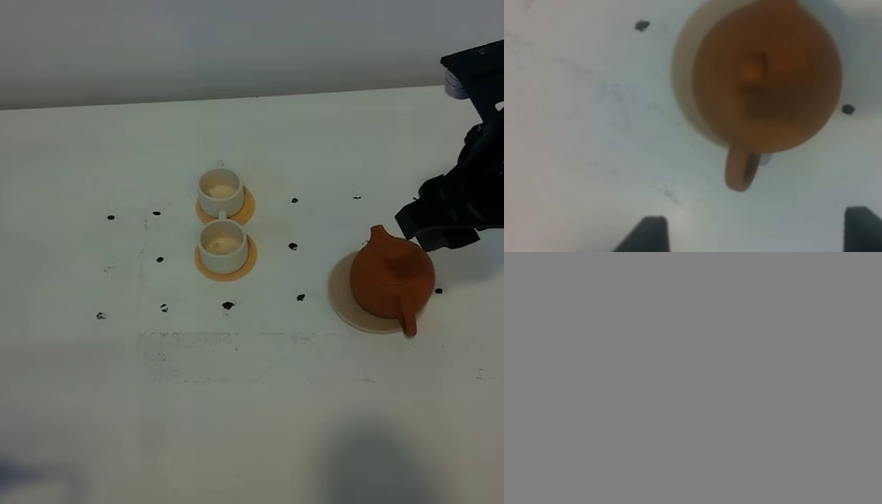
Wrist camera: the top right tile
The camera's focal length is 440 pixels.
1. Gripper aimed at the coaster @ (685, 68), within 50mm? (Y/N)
Y
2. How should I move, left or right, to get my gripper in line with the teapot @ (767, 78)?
right
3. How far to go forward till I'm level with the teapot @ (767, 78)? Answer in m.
0.118m
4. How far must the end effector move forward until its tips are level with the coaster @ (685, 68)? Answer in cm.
19.6cm
